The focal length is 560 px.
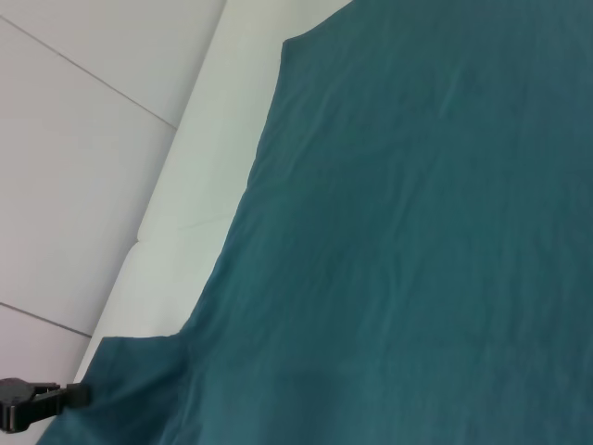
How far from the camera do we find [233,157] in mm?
769

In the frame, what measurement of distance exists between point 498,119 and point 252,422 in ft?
1.02

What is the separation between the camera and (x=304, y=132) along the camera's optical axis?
25.37 inches

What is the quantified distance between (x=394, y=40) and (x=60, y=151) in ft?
1.89

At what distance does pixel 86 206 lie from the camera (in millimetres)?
903

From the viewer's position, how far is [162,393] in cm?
57.8

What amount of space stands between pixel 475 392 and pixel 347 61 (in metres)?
0.43

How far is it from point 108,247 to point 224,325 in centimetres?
41.9

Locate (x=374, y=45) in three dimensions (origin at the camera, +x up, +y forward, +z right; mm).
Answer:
(194, 616, 79)

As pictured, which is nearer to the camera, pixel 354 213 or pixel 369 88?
pixel 354 213

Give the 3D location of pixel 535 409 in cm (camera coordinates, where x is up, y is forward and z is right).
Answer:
(-9.8, 30.1, 12.4)

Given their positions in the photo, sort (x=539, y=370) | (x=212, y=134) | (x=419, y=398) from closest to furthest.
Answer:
(x=539, y=370), (x=419, y=398), (x=212, y=134)

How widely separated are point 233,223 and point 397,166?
0.832ft

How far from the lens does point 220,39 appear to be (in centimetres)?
107.3

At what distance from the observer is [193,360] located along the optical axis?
58.1 cm

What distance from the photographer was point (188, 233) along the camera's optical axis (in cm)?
76.4

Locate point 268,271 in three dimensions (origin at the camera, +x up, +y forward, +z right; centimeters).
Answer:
(-4.7, 56.1, -3.4)

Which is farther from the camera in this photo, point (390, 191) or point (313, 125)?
point (313, 125)

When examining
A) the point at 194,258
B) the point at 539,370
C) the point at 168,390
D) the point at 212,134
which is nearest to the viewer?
the point at 539,370

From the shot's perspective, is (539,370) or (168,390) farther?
(168,390)

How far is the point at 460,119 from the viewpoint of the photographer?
1.490 feet

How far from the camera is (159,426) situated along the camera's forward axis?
0.57 metres

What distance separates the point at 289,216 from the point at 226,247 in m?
0.11
